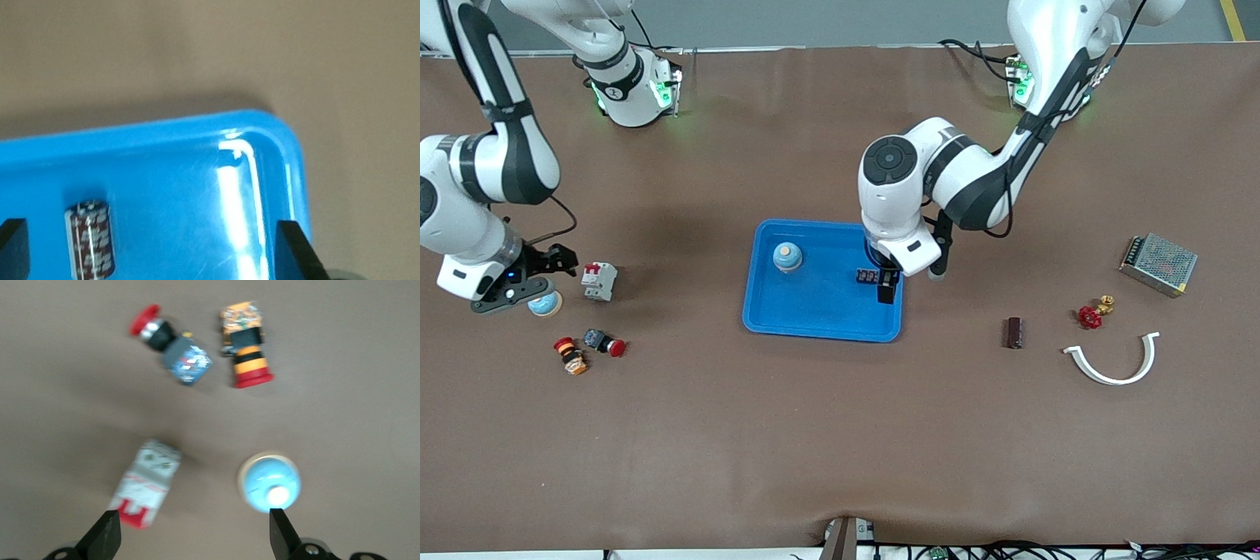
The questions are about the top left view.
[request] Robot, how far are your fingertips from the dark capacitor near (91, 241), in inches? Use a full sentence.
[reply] The separation between the fingertips and the dark capacitor near (91, 241) measures 4.8 in.
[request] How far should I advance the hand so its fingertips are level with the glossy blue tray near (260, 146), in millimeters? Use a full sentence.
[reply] Only counting the approach direction, the glossy blue tray near (260, 146) is forward of the fingertip plane by 129 mm.
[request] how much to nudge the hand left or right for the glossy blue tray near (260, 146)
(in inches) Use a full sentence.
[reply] Centering the tool tip on the glossy blue tray near (260, 146) calls for a sideways translation of 2.7 in right.
